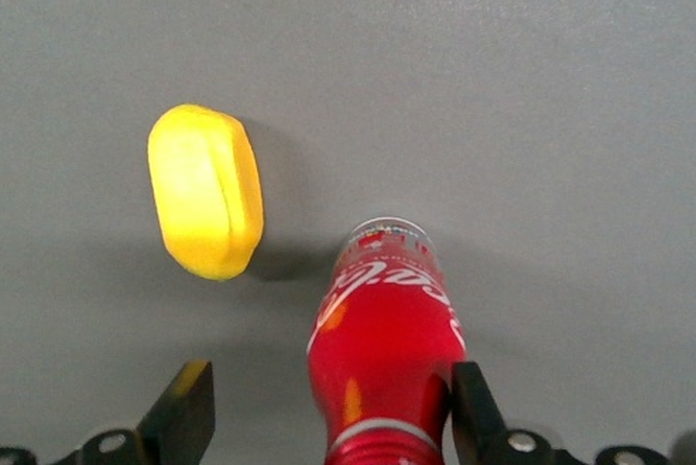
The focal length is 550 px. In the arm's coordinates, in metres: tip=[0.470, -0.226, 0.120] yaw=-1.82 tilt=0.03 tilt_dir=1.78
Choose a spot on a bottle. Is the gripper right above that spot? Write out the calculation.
Bottle: pixel (381, 352)
Spot straight below the gripper: (323, 382)
Offset right in the picture ≈ 0.017 m
Offset up in the picture ≈ 0.015 m
Picture right, in the arm's axes = (cos(yaw), sin(yaw)) = (cos(-1.82), sin(-1.82)) = (-0.247, -0.969)
Picture up, in the arm's axes = (-sin(yaw), cos(yaw)) = (0.969, -0.247)
Move = offset right * picture right + offset up * picture up = 0.017 * (-0.247, -0.969) + 0.015 * (0.969, -0.247) = (0.010, -0.020) m
Goal = tip + move = (0.470, -0.226) + (0.010, -0.020) = (0.480, -0.246) m
Length of the move = sqrt(0.010^2 + (-0.020)^2) = 0.022 m
Lined up (within 0.02 m)? 0.022 >= 0.02, so no
